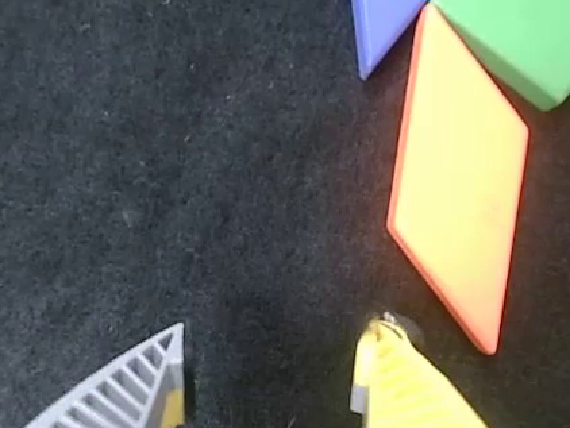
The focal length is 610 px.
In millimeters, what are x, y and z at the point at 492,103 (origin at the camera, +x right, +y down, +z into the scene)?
(43, -23, 135)

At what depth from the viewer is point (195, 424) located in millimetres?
134

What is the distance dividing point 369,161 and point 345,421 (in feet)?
0.189

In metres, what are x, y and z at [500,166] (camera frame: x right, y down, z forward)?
(0.044, -0.010, 0.134)

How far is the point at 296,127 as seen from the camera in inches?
5.47

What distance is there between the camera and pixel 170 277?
0.446 ft

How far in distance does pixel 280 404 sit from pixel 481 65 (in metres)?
0.085

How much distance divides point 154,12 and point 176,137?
0.028m

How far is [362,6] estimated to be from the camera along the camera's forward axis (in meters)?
0.135

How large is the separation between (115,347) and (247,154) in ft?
0.173

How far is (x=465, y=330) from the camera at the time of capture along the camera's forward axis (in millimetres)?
134

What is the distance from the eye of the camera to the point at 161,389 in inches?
4.11

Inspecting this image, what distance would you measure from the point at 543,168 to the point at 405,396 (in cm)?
6.2

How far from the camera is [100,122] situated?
138 mm

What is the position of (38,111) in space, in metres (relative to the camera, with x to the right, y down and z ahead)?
(-0.056, -0.024, 0.137)

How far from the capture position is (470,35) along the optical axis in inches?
5.37

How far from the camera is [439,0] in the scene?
0.136 metres

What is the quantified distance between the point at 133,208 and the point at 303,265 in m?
0.040
